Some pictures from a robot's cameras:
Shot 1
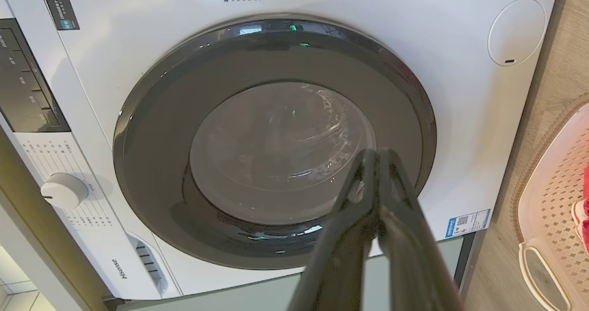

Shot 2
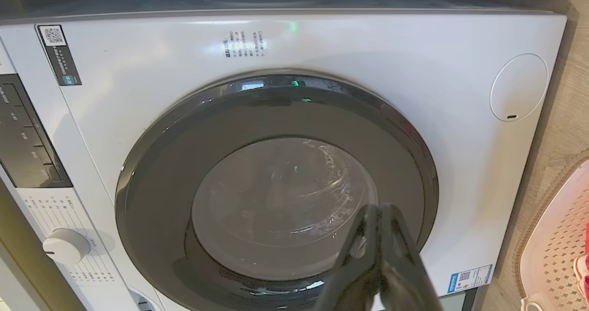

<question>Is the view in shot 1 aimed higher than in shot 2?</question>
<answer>no</answer>
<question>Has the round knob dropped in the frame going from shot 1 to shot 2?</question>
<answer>yes</answer>
